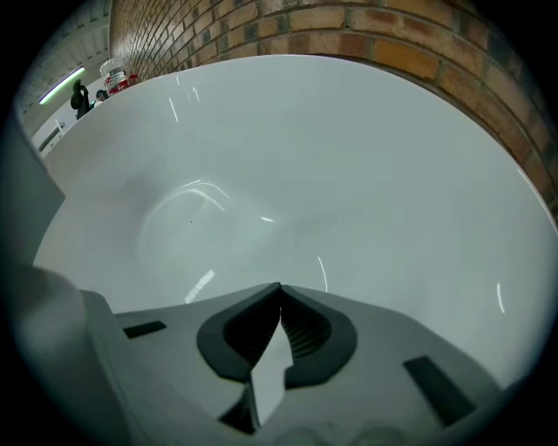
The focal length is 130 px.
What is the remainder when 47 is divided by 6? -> The remainder is five.
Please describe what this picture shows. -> A wide-angle view from a gripper-mounted camera shows the smooth, glossy white interior of a large basin-like container, with a brick wall behind it and pale gripper parts in the foreground.
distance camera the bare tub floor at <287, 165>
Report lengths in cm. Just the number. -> 29.2
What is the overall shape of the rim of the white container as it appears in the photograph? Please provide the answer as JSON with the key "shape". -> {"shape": "curved"}
